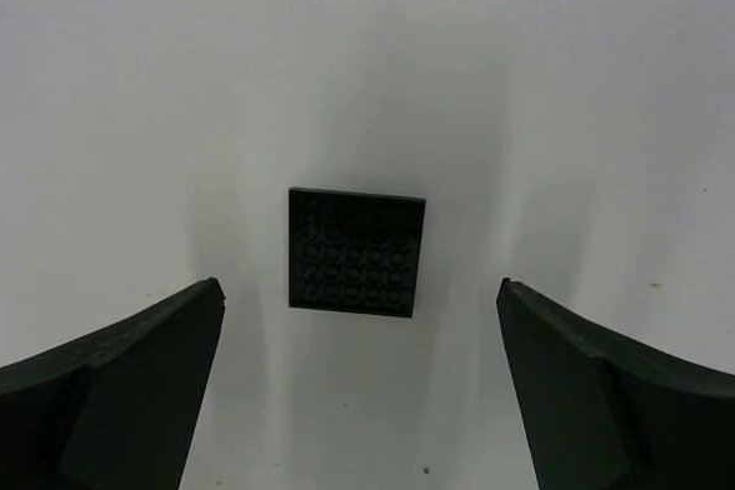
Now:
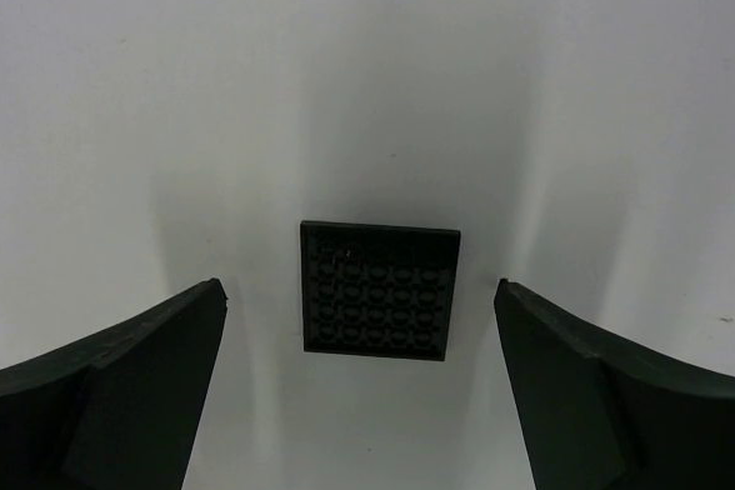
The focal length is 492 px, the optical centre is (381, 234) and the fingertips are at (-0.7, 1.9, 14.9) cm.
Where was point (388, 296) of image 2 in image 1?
[363, 257]
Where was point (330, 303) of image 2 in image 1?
[313, 262]
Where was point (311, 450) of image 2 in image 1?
[294, 405]
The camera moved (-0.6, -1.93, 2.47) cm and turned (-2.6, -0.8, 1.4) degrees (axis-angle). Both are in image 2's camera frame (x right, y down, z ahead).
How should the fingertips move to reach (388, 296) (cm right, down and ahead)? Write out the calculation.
Match in image 1: (363, 257)
Lens distortion: small
Without the rotation = (363, 257) rotated by (2.6, 0.8, -1.4) degrees = (370, 235)
Parallax in y = 235 − 296 = -61 px
Pixels from centre = 235 − 234 = 1 px
Depth = (focal length × move down − pixels from centre × move ahead) ÷ parallax = (492 × (-1.93) − 1 × 2.47) ÷ (-61) = (-949.56 − 2.47) ÷ (-61) = -952.03 ÷ (-61) = 15.6 cm
Right of the camera = (x − centre x) × depth ÷ focal length = (388 − 381) × 15.6 ÷ 492 = 0.2 cm
Down from the camera = (y − centre y) × depth ÷ focal length = (296 − 234) × 15.6 ÷ 492 = 2.0 cm
Offset = (right, down, depth) − fingertips = (0.2, 2.0, 15.6) − (-0.7, 1.9, 14.9) = (0.9, 0.1, 0.7) cm
Is that point where the fingertips would close? yes
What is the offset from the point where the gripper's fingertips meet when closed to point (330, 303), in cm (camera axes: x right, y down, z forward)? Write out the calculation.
Match in image 1: (313, 262)
Lens distortion: small
Without the rotation = (313, 262) rotated by (2.6, 0.8, -1.4) degrees = (321, 241)
Parallax in y = 241 − 303 = -62 px
Pixels from centre = 241 − 234 = 7 px
Depth = (focal length × move down − pixels from centre × move ahead) ÷ parallax = (492 × (-1.93) − 7 × 2.47) ÷ (-62) = (-949.56 − 17.29) ÷ (-62) = -966.85 ÷ (-62) = 15.6 cm
Right of the camera = (x − centre x) × depth ÷ focal length = (330 − 381) × 15.6 ÷ 492 = -1.6 cm
Down from the camera = (y − centre y) × depth ÷ focal length = (303 − 234) × 15.6 ÷ 492 = 2.2 cm
Offset = (right, down, depth) − fingertips = (-1.6, 2.2, 15.6) − (-0.7, 1.9, 14.9) = (-0.9, 0.3, 0.7) cm
Is that point where the fingertips would close? yes
